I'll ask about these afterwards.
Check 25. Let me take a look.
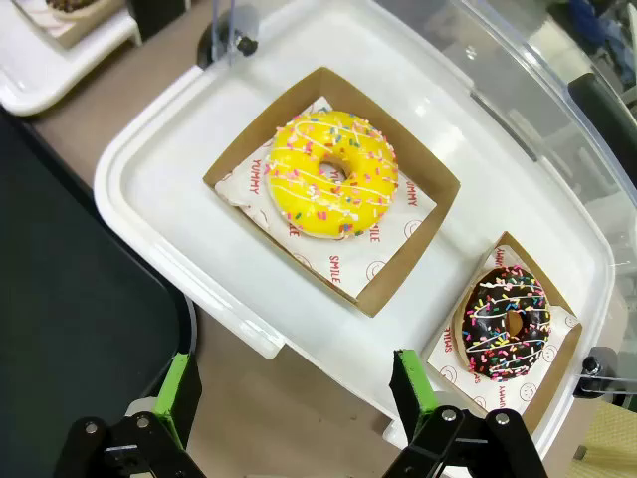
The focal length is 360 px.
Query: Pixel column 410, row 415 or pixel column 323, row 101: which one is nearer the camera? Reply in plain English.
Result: Between pixel column 323, row 101 and pixel column 410, row 415, the nearer to the camera turns out to be pixel column 410, row 415.
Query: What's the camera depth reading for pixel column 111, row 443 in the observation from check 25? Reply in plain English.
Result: The scene depth at pixel column 111, row 443 in the observation from check 25 is 7.9 centimetres.
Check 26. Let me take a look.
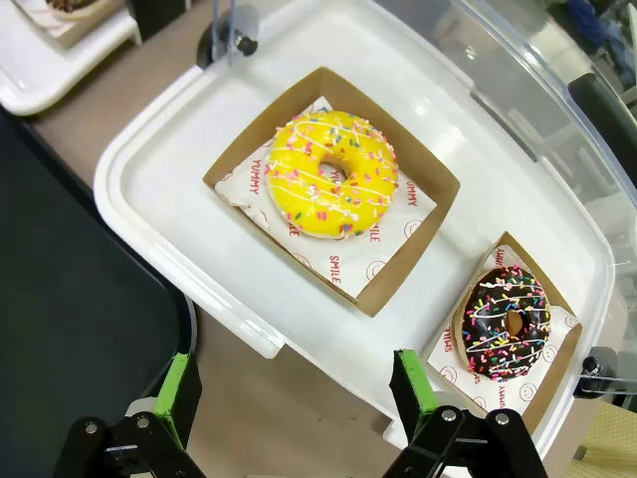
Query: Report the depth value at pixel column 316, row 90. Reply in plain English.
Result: Measured from the camera, pixel column 316, row 90 is 26.2 centimetres away.
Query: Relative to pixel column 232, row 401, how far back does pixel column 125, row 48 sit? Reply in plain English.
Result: The distance from the camera to pixel column 125, row 48 minus the distance to pixel column 232, row 401 comes out to 4.6 centimetres.
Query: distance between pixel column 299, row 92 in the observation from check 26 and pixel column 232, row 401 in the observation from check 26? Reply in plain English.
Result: In the real scene, pixel column 299, row 92 in the observation from check 26 and pixel column 232, row 401 in the observation from check 26 are separated by 22.8 centimetres, point to point.
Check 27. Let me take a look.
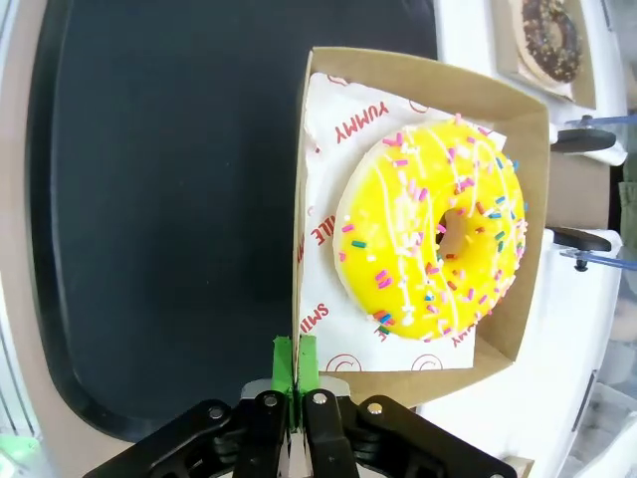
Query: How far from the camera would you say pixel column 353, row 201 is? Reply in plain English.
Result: Looking through the camera, pixel column 353, row 201 is about 13.6 centimetres away.
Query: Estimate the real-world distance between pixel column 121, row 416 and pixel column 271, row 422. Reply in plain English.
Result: Going straight from pixel column 121, row 416 to pixel column 271, row 422 covers 19.9 centimetres.
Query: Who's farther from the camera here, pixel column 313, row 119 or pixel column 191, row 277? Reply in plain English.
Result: Measured from the camera, the farther of pixel column 313, row 119 and pixel column 191, row 277 is pixel column 191, row 277.
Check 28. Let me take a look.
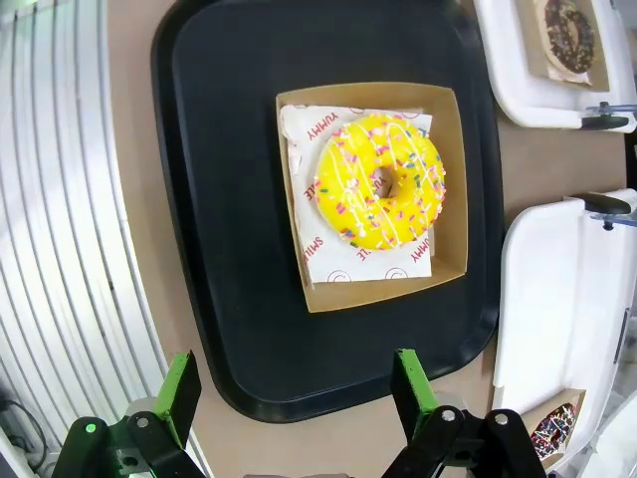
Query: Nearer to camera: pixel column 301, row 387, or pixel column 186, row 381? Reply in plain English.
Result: Out of pixel column 301, row 387 and pixel column 186, row 381, closest to the camera is pixel column 186, row 381.
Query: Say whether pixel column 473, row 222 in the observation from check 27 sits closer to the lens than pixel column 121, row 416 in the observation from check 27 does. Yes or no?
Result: Yes.
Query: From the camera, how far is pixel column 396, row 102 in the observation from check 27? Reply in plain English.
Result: The distance from the camera to pixel column 396, row 102 in the observation from check 27 is 15.0 centimetres.
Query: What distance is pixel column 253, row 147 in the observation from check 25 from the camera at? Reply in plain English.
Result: The image puts pixel column 253, row 147 in the observation from check 25 at a depth of 25.3 centimetres.
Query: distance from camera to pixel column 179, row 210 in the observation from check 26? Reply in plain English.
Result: From where the picture was taken, pixel column 179, row 210 in the observation from check 26 is about 25.1 centimetres away.
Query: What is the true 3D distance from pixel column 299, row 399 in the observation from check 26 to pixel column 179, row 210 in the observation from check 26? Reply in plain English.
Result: Going straight from pixel column 299, row 399 in the observation from check 26 to pixel column 179, row 210 in the observation from check 26 covers 15.8 centimetres.
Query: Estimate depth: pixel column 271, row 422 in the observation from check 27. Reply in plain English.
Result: Pixel column 271, row 422 in the observation from check 27 is at a depth of 8.8 centimetres.
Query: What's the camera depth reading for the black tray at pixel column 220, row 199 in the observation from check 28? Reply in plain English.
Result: The camera sees the black tray at pixel column 220, row 199 in the observation from check 28 at a depth of 24.8 centimetres.
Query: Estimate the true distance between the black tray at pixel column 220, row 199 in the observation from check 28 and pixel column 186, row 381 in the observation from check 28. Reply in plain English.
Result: Pixel column 186, row 381 in the observation from check 28 lies at a distance from the black tray at pixel column 220, row 199 in the observation from check 28 of about 15.9 centimetres.
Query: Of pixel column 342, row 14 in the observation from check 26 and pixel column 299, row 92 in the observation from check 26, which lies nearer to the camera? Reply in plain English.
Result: From the camera's viewpoint, the closer of pixel column 342, row 14 in the observation from check 26 and pixel column 299, row 92 in the observation from check 26 is pixel column 299, row 92 in the observation from check 26.
